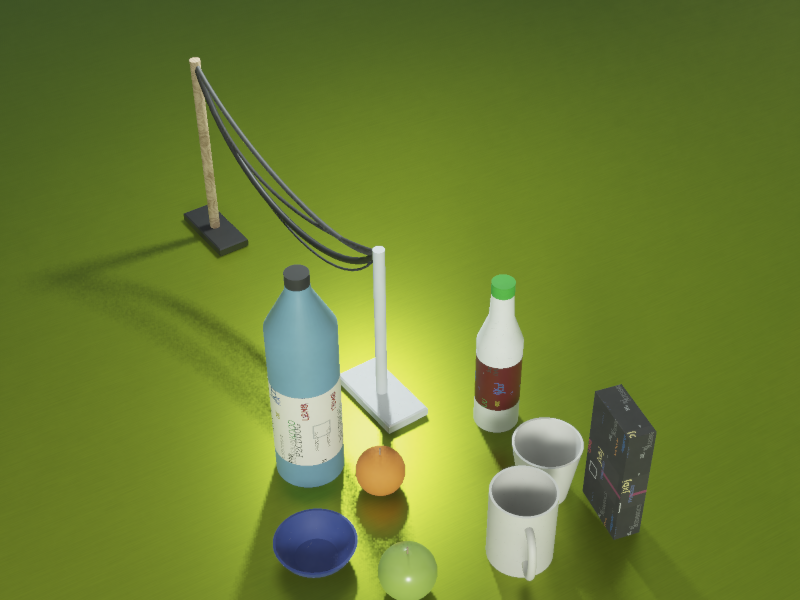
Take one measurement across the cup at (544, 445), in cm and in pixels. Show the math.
Actual size ~ 9.2 cm
Endpoints: (520, 425), (574, 472)
Size in the image = sqrt((574 - 520)**2 + (472 - 425)**2) = 72 px
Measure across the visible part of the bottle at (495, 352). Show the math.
Actual size ~ 5.8 cm
Endpoints: (476, 351), (522, 355)
Size in the image = sqrt((522 - 476)**2 + (355 - 351)**2) = 46 px
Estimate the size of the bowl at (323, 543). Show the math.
Actual size ~ 10.0 cm
Endpoints: (273, 543), (357, 543)
Size in the image = 357 - 273 = 84 px
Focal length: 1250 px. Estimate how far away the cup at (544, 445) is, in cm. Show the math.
Depth = focal length * actual size / size in the image = 1250 * 9.2 / 72 = 159.7 cm
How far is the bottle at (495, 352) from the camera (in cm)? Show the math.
Depth = focal length * actual size / size in the image = 1250 * 5.8 / 46 = 157.6 cm
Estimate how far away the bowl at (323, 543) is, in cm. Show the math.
Depth = focal length * actual size / size in the image = 1250 * 10.0 / 84 = 148.8 cm
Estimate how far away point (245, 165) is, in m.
1.800
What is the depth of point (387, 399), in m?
1.682
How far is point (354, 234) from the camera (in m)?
2.000
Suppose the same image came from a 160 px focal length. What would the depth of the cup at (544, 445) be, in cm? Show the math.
Depth = focal length * actual size / size in the image = 160 * 9.2 / 72 = 20.4 cm
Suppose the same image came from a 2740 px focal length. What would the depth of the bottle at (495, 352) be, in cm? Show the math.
Depth = focal length * actual size / size in the image = 2740 * 5.8 / 46 = 345.5 cm
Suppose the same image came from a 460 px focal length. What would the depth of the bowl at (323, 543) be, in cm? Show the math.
Depth = focal length * actual size / size in the image = 460 * 10.0 / 84 = 54.8 cm
